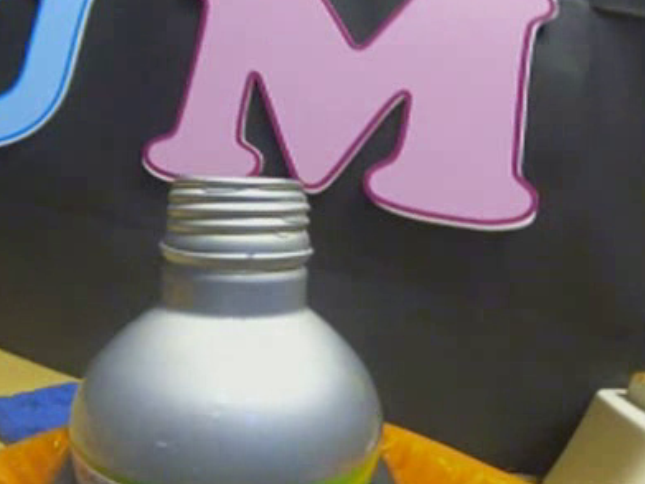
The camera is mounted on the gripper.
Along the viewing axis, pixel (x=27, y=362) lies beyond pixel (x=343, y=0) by 101 mm.
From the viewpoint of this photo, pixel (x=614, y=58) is 460 mm away.
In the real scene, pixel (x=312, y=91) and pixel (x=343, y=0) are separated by 119 mm, point to point.
